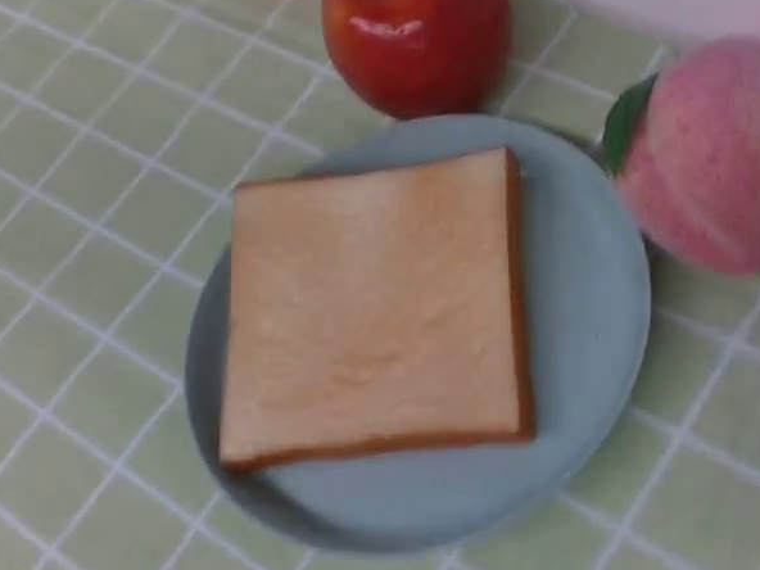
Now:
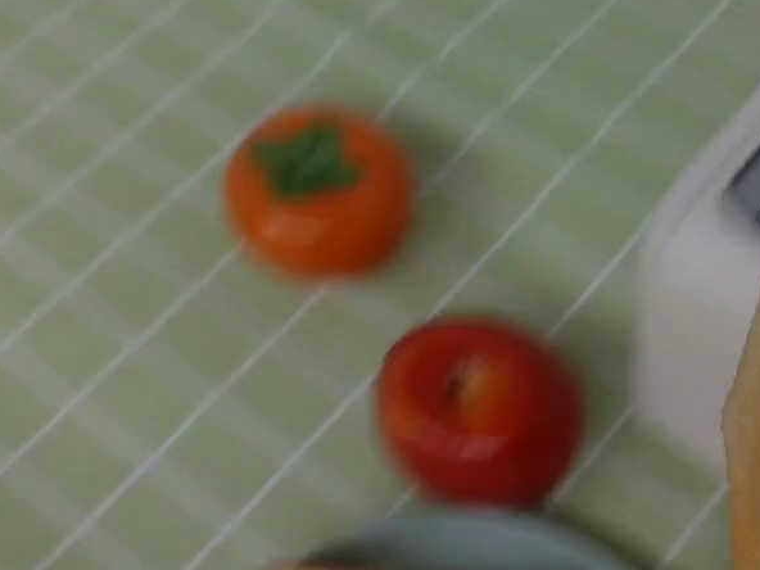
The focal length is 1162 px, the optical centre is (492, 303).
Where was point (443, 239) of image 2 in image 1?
out of view
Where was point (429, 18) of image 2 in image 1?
out of view
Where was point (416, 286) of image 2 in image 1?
out of view
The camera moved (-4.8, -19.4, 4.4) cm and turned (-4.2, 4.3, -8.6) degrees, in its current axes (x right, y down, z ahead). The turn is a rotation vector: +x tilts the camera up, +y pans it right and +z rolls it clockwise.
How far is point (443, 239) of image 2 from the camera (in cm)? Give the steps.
Same point in image 1: out of view, so can't triangulate
Depth by eye ~ 52.4 cm
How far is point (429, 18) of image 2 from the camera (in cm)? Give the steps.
Same point in image 1: out of view, so can't triangulate
Depth by eye ~ 59.7 cm
